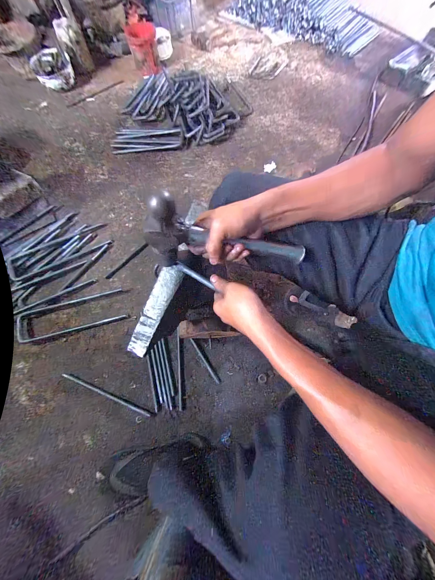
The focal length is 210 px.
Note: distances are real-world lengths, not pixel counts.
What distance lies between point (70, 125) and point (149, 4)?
1017 millimetres

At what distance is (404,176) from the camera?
0.29 metres

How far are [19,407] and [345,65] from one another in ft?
7.05

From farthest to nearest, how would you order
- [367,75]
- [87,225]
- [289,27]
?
[289,27], [367,75], [87,225]

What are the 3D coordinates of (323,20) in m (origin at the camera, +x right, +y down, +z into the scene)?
(0.621, -1.573, 1.205)

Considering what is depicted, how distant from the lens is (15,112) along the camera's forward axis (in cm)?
139.3

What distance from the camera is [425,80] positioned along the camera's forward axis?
3.277 feet

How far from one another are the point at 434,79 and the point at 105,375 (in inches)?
76.37

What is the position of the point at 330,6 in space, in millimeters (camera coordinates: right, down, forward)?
(662, -1662, 1213)

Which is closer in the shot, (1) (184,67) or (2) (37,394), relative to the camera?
(2) (37,394)

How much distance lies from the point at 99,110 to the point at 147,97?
291 mm

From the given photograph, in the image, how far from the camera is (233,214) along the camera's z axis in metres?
0.28

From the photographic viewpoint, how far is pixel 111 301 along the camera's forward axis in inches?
28.30

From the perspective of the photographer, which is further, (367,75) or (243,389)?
(367,75)

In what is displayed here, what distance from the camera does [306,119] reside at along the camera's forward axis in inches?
40.71

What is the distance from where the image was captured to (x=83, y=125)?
110.5 cm

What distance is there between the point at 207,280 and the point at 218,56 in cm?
166.7

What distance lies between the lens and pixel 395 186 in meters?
0.29

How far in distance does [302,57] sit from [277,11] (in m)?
0.34

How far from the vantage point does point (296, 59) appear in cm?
120.3

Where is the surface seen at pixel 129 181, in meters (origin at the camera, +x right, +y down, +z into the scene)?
(-0.410, -0.502, 0.957)

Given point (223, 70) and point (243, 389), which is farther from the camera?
point (223, 70)

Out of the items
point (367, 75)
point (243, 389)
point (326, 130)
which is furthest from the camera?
point (367, 75)
